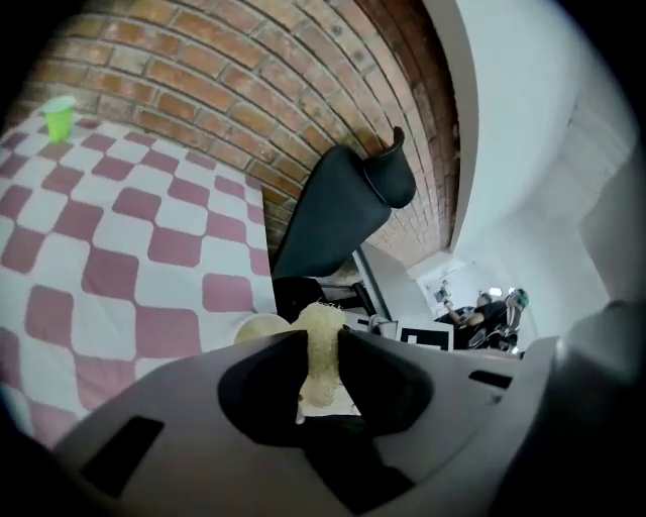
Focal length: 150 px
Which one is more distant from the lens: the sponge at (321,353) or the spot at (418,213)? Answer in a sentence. The more distant is the spot at (418,213).
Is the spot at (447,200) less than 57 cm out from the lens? no
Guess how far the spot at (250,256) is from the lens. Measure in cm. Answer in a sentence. I'd say 30.8 cm.
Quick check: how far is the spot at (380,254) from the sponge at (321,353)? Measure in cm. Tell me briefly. Somewhere around 116.2 cm.
